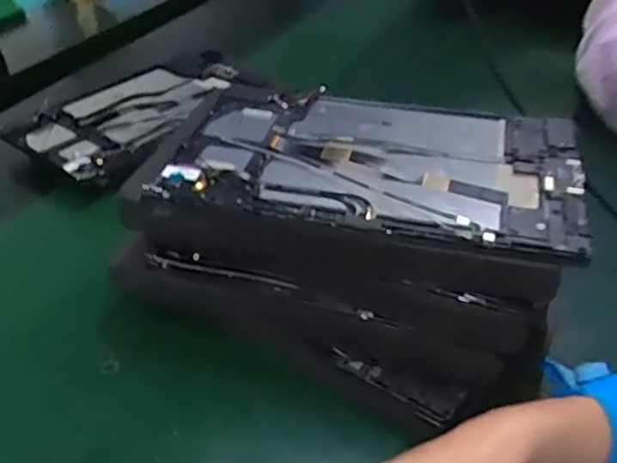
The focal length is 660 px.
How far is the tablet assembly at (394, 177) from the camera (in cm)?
40.2
